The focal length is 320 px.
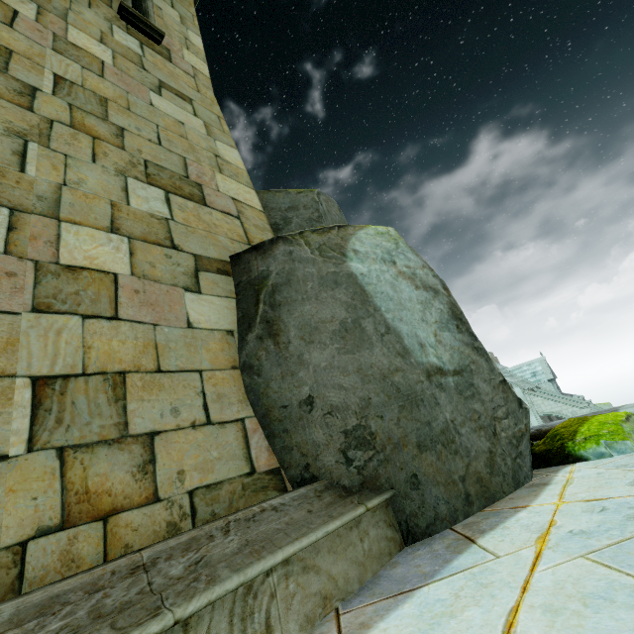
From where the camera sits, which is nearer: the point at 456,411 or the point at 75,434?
the point at 75,434

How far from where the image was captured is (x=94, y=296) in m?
1.76

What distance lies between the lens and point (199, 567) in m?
1.26

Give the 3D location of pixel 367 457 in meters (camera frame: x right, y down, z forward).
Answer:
(0.33, 0.93, 2.11)

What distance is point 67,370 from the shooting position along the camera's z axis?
4.88ft

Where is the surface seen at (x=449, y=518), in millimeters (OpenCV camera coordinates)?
(873, 1330, 2092)

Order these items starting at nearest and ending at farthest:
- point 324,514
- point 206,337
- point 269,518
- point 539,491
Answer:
point 269,518 → point 324,514 → point 206,337 → point 539,491

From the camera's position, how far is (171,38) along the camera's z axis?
14.1 ft

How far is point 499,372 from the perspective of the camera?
9.23ft

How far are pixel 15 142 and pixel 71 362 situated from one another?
1505 mm

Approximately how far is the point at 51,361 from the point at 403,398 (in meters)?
2.08

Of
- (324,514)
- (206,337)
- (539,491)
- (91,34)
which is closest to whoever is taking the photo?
(324,514)

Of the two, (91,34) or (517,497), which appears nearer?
(517,497)

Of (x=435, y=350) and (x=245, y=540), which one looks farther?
(x=435, y=350)

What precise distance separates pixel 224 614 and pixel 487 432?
2.20 metres

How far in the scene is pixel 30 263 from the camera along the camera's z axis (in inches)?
64.0

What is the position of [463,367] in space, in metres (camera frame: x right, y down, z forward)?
(1.20, 0.41, 2.61)

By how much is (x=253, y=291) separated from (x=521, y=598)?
219 centimetres

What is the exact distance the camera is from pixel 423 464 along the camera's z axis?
7.16ft

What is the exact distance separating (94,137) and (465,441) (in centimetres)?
363

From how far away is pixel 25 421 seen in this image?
129 centimetres

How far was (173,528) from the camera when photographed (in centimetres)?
144

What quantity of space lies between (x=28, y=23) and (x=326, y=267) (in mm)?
3144
